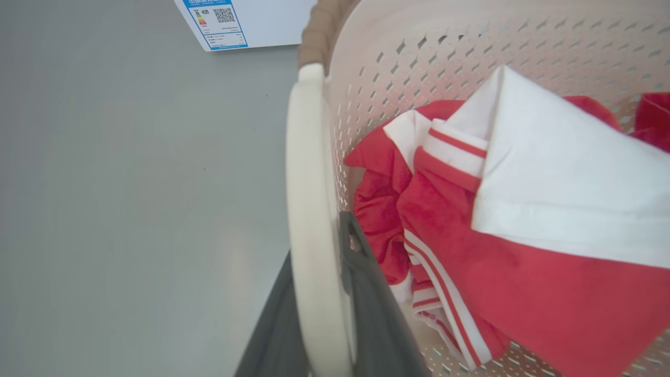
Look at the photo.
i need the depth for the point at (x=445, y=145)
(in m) 0.136 meters
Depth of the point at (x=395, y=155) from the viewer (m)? 0.168 meters
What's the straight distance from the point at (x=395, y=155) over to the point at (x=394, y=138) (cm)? 1.1 centimeters
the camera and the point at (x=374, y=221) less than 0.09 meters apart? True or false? false
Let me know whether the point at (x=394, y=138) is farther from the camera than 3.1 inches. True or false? true
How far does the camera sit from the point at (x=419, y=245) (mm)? 151 millimeters
